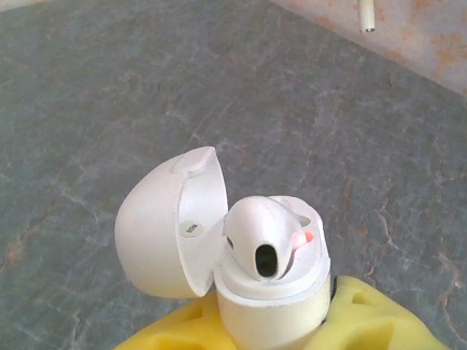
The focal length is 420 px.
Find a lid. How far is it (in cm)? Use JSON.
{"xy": [169, 221], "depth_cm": 6.8}
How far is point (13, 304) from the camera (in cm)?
28.4
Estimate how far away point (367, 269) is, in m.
0.360
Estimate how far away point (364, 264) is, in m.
0.364
